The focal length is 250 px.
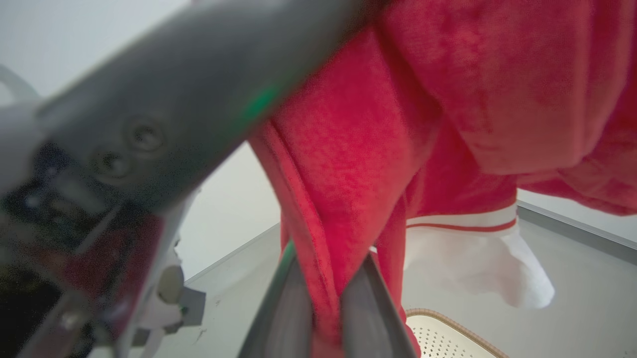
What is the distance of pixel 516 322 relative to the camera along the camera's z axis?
0.528 meters

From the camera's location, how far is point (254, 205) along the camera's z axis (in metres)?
0.765

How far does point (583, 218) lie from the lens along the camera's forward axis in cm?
58.5

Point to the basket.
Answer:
(448, 322)

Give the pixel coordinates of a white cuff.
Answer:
(478,258)

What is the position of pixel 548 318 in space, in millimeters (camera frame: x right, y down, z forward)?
(512, 316, 520)

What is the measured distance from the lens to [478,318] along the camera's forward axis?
0.550 metres

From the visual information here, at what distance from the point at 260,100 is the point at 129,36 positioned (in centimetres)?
58.4

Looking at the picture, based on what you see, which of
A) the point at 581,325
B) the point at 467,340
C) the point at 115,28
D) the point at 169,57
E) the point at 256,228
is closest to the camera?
the point at 169,57

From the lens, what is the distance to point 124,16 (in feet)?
1.448

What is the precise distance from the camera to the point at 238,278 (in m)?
0.680

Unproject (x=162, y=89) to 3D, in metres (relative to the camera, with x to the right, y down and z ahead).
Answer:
(-0.032, -0.018, 0.049)

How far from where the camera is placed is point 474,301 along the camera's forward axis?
576mm

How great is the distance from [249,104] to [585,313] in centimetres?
82.8

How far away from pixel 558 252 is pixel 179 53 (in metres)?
0.927

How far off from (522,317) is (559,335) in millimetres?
70

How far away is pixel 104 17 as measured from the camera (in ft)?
1.398

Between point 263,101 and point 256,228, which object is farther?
point 256,228

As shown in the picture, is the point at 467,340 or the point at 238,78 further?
the point at 467,340
